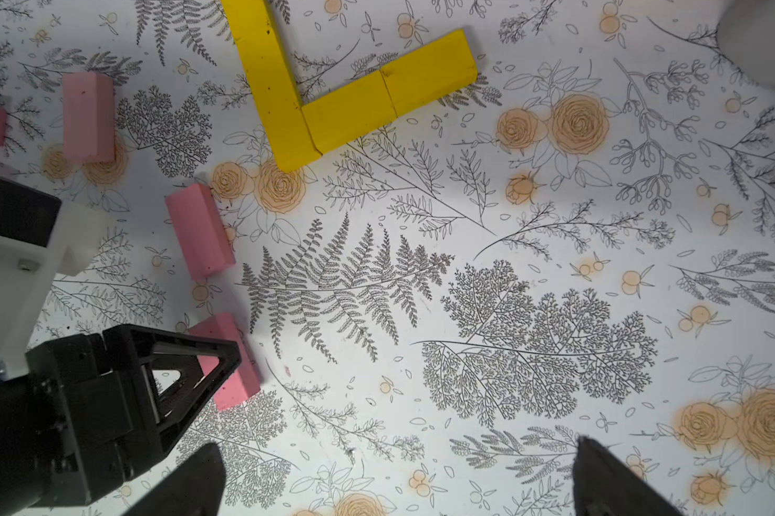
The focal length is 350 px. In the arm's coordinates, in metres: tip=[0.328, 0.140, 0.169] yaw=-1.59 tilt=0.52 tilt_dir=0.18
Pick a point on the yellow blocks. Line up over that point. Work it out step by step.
Yellow blocks: at (350, 112)
Spot straight below the gripper: (422, 345)
Gap right in the image ≈ -0.050 m
Gap up in the image ≈ 0.153 m
Image right, in the arm's axes = (cos(yaw), sin(yaw)) = (cos(-1.59), sin(-1.59)) = (-0.019, -1.000)
Image up, in the arm's axes = (-sin(yaw), cos(yaw)) = (1.000, -0.019)
Move = gap right * image right + gap up * image up = -0.050 * (-0.019, -1.000) + 0.153 * (1.000, -0.019) = (0.154, 0.047) m
New position = tip + move = (0.328, 0.140) + (0.154, 0.047) = (0.482, 0.187) m
Length of the move = sqrt(0.154^2 + 0.047^2) = 0.161 m
Lined up before the move (within 0.02 m)? 0.161 >= 0.02, so no
